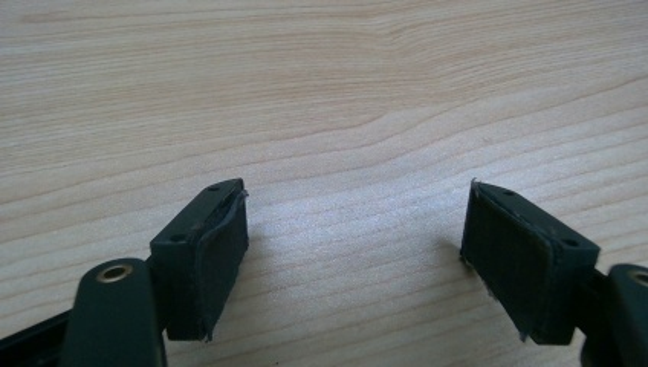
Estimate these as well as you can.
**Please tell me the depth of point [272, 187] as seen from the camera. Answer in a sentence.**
From the viewpoint of this photo, point [272, 187] is 123 mm away.

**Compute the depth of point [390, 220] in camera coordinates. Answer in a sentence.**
The estimated depth of point [390, 220] from the camera is 119 mm.

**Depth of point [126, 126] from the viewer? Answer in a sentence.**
The distance from the camera to point [126, 126] comes out to 132 mm.

